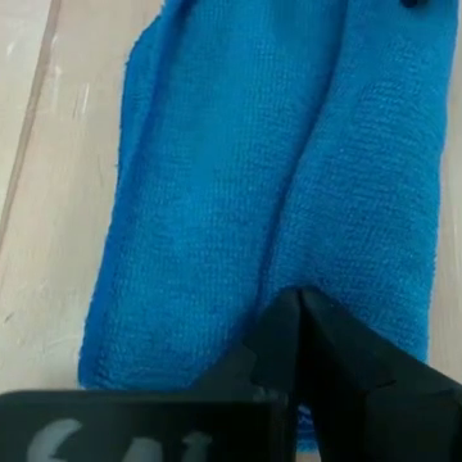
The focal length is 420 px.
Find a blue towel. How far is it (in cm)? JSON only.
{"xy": [285, 96], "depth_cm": 11.5}
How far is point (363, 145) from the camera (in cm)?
10.7
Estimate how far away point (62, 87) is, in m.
0.13
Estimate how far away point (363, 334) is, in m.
0.08
